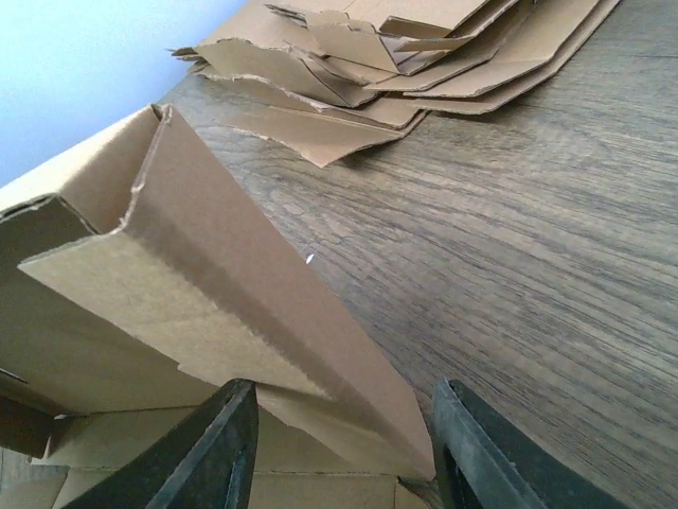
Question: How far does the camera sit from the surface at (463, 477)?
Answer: Approximately 80 millimeters

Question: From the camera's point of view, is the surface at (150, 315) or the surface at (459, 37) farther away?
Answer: The surface at (459, 37)

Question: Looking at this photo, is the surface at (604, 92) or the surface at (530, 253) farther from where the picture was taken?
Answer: The surface at (604, 92)

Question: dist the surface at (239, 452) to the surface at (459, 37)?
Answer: Approximately 253 millimeters

